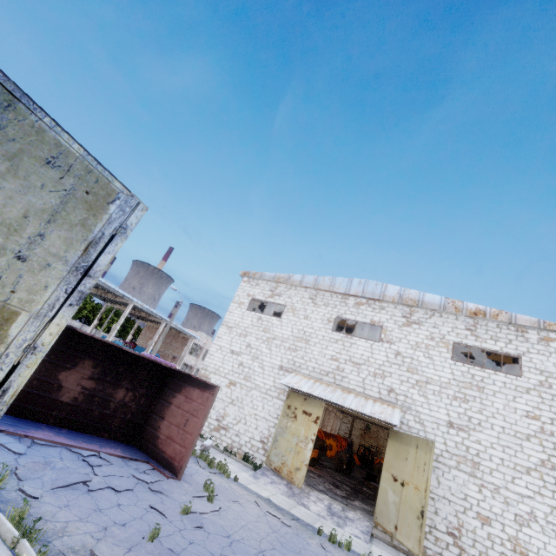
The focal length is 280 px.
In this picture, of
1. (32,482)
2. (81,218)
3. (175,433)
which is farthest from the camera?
(175,433)

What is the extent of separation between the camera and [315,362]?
16641mm

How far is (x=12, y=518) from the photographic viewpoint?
15.1 ft

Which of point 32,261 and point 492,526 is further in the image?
point 492,526

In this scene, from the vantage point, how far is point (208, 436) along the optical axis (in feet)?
54.1

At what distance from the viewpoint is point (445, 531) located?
11.4 meters

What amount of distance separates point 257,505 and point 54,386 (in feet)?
26.7

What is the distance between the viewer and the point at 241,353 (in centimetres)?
1858

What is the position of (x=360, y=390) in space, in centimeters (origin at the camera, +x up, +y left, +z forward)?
(-610, -450, 1507)

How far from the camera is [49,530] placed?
16.1 feet

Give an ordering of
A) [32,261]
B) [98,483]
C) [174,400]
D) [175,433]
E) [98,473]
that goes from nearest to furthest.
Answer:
[32,261] < [98,483] < [98,473] < [175,433] < [174,400]

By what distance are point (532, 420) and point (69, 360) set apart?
18.9 m

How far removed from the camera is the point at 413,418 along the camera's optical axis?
1367 cm

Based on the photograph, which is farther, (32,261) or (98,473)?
(98,473)

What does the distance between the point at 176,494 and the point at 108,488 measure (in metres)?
2.05

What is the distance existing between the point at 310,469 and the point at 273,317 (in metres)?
10.4

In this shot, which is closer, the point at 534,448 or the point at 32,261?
the point at 32,261

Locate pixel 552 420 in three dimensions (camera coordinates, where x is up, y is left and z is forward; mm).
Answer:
(-6147, -11862, 12031)

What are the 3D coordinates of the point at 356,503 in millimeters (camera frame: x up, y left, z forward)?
(-12107, -4222, 14930)

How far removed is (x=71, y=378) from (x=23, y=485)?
4.25 metres

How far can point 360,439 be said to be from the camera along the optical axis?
192 ft

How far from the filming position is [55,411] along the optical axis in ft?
30.3

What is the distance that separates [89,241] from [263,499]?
12553 mm
